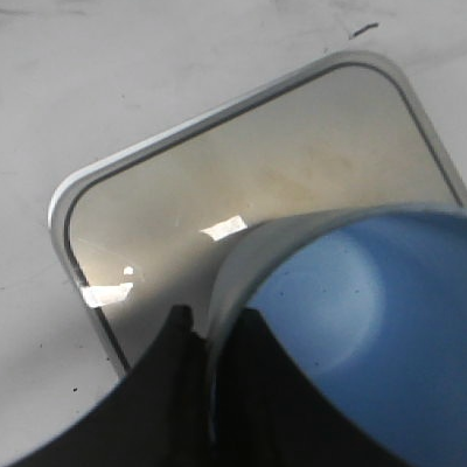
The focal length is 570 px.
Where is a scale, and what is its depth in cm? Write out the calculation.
Position in the image: (266, 164)
Edge pixels: (74, 284), (428, 119)
Apparent size = √((428 - 74)² + (284 - 119)²) = 391 px
Physical size ≈ 14.0 cm
Depth = focal length · physical size / apparent size = 570 · 14.0 / 391 = 20.4 cm
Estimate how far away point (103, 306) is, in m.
0.195
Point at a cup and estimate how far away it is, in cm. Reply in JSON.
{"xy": [418, 350], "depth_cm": 17.3}
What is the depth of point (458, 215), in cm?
16.9
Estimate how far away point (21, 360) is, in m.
0.227
